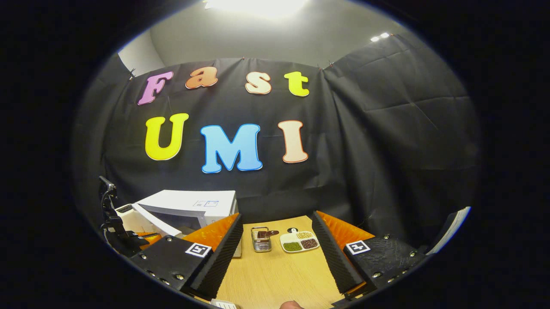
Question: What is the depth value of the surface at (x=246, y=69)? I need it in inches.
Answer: About 32.4 in.

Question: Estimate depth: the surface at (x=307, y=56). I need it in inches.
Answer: Roughly 43.4 in from the viewpoint.

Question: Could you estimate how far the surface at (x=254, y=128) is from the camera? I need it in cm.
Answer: Roughly 80.0 cm.

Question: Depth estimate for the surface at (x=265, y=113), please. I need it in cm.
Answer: 82.7 cm.

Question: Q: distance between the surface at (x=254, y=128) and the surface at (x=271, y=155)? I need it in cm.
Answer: I get 21.1 cm.

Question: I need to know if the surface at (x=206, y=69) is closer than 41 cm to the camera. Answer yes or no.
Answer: No.

